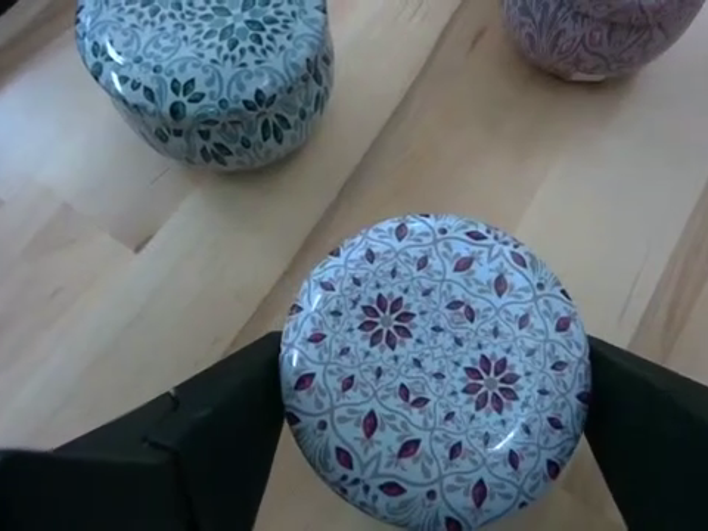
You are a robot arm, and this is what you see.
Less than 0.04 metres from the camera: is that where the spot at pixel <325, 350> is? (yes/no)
no

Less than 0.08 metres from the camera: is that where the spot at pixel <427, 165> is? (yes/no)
no

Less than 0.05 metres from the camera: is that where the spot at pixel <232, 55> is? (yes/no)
no

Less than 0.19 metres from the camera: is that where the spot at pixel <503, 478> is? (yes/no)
yes

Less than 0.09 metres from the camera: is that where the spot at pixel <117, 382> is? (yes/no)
no

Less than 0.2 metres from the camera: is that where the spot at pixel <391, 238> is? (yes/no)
yes

